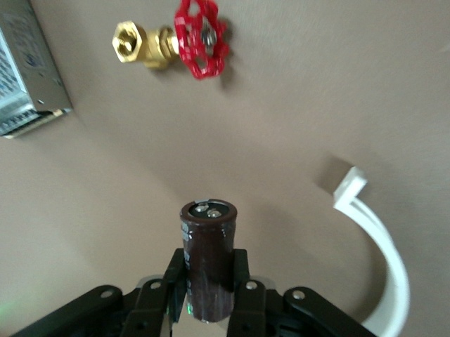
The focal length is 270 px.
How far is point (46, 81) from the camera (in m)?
0.242
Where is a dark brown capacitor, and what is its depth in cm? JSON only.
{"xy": [208, 260], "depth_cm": 13.4}
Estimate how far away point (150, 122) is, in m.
0.236
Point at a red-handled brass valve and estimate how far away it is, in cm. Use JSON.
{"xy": [200, 38], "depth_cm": 16.7}
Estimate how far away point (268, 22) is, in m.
0.188
